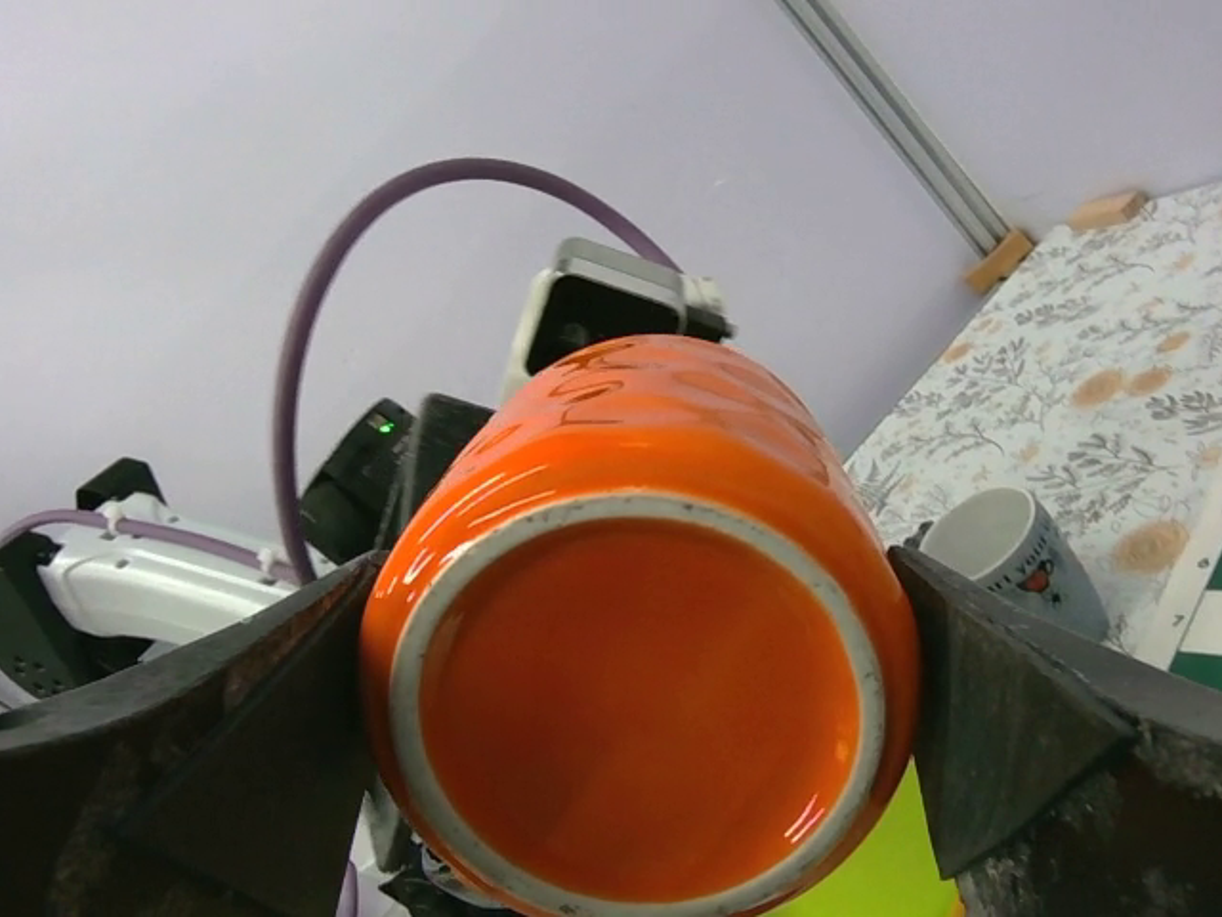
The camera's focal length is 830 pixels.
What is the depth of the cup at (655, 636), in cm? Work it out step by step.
Actual span ≈ 7.8 cm
Endpoints: (382, 773), (871, 529)
Apparent span = √((871 − 382)² + (773 − 529)²) = 546 px
Depth = focal length × actual span / apparent span = 830 × 7.8 / 546 = 11.9 cm
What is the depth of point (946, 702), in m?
0.113
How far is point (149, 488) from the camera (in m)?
0.453
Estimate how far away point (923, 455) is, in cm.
71.0
